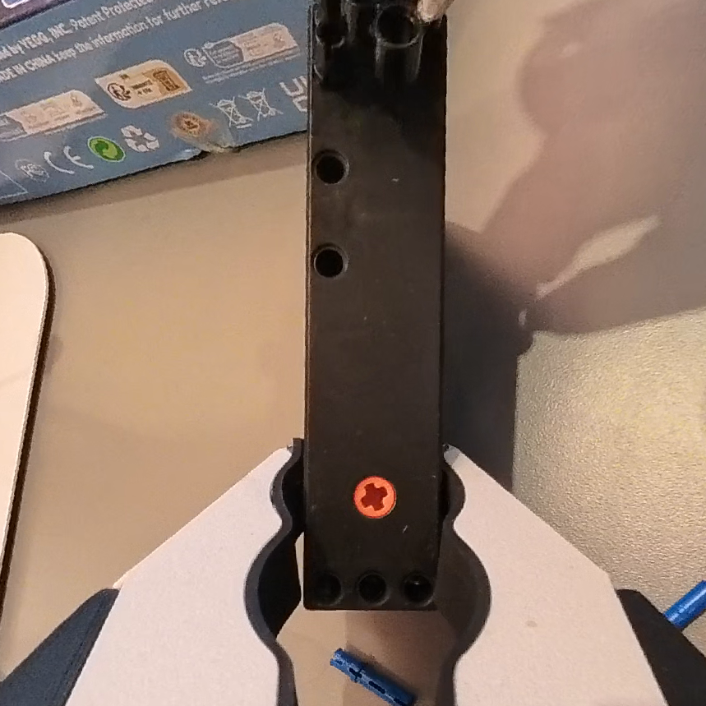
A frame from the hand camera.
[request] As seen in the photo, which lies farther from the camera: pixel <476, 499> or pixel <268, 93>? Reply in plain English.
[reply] I think pixel <268, 93>.
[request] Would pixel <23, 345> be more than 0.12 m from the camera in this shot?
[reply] yes
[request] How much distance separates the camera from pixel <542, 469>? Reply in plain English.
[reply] 0.156 m.
